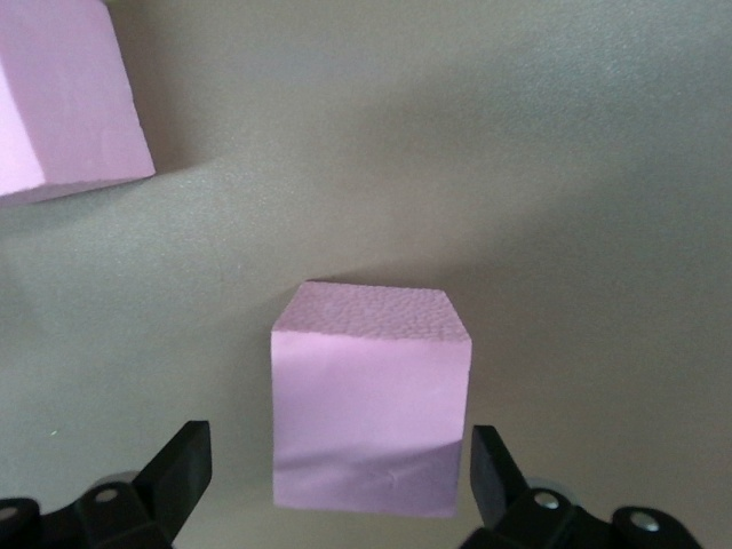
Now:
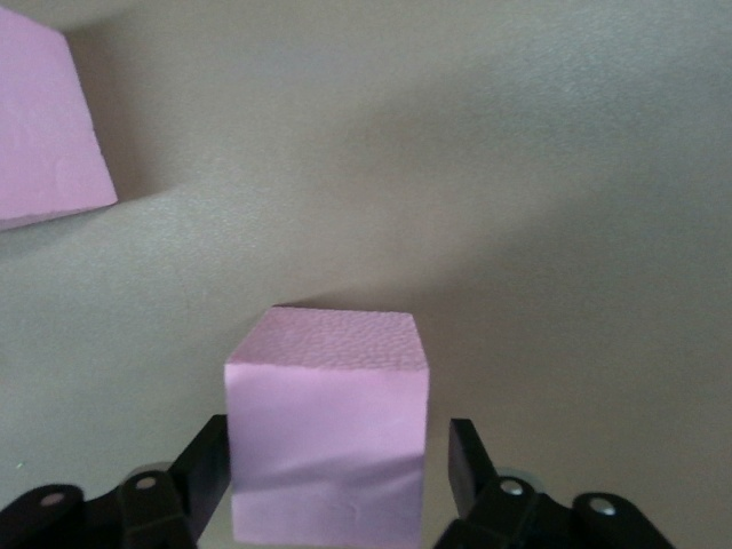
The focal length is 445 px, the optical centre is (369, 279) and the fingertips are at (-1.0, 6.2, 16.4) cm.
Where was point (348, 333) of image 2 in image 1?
[385, 306]
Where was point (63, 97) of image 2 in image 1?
[106, 67]
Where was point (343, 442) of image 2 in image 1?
[384, 411]
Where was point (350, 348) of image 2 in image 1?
[391, 320]
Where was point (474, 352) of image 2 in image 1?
[503, 331]
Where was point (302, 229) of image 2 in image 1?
[338, 204]
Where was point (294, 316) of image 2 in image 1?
[329, 290]
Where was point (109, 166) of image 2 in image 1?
[147, 138]
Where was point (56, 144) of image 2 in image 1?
[101, 113]
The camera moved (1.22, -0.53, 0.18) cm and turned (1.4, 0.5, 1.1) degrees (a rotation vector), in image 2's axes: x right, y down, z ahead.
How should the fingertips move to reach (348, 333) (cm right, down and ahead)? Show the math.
Same point in image 1: (385, 306)
Lens distortion: small
With the camera's turn undone = (385, 306) rotated by (-1.4, -0.5, -1.1) degrees = (382, 317)
Parallax in x = 382 − 348 = 34 px
Pixels from centre = 382 − 369 = 13 px
Depth = (focal length × move right − pixels from centre × move ahead) / parallax = (445 × 1.22 − 13 × 0.18) / 34 = (542.9 − 2.34) / 34 = 540.56 / 34 = 15.9 cm
Right of the camera = (x − centre x) × depth / focal length = (348 − 369) × 15.9 / 445 = -0.8 cm
Down from the camera = (y − centre y) × depth / focal length = (333 − 279) × 15.9 / 445 = 1.9 cm
From the fingertips = (right, down, depth) − fingertips = (-0.8, 1.9, 15.9) − (-1.0, 6.2, 16.4) = (0.2, -4.3, -0.5) cm
Would the fingertips close on that exact spot? no
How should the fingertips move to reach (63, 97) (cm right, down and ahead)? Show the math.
Same point in image 1: (106, 67)
Lens distortion: small
With the camera's turn undone = (106, 67) rotated by (-1.4, -0.5, -1.1) degrees = (100, 84)
Parallax in x = 100 − 63 = 37 px
Pixels from centre = 100 − 369 = -269 px
Depth = (focal length × move right − pixels from centre × move ahead) / parallax = (445 × 1.22 − (-269) × 0.18) / 37 = (542.9 − (-48.42)) / 37 = 591.32 / 37 = 16.0 cm
Right of the camera = (x − centre x) × depth / focal length = (63 − 369) × 16.0 / 445 = -11.0 cm
Down from the camera = (y − centre y) × depth / focal length = (97 − 279) × 16.0 / 445 = -6.5 cm
From the fingertips = (right, down, depth) − fingertips = (-11.0, -6.5, 16.0) − (-1.0, 6.2, 16.4) = (-10.0, -12.7, -0.4) cm
Would the fingertips close on that exact spot? no
